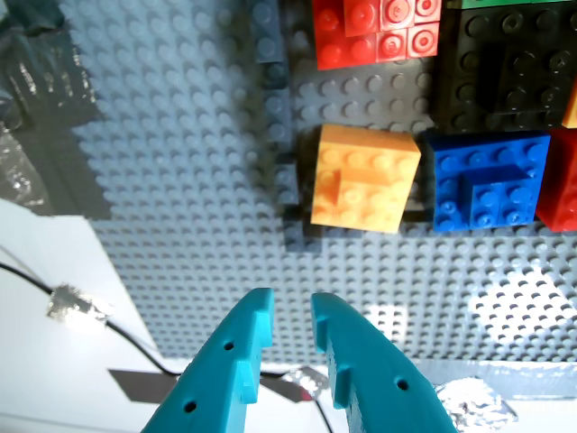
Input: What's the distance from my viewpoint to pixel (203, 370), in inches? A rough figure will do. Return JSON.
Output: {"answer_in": 3}
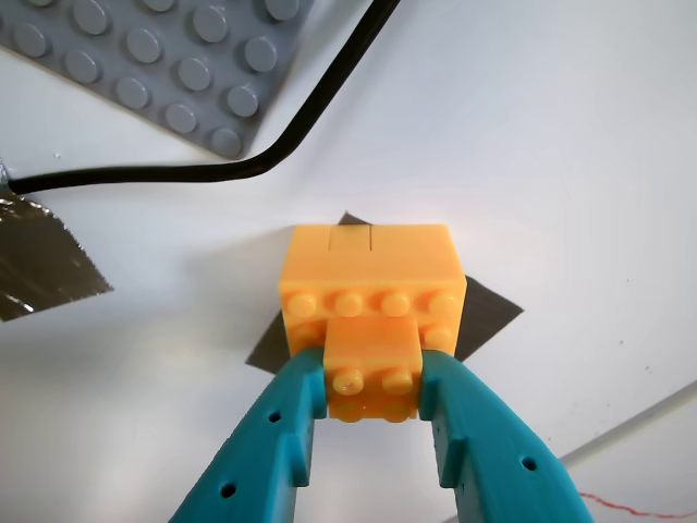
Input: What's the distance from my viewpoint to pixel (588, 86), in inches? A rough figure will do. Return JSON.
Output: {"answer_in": 3}
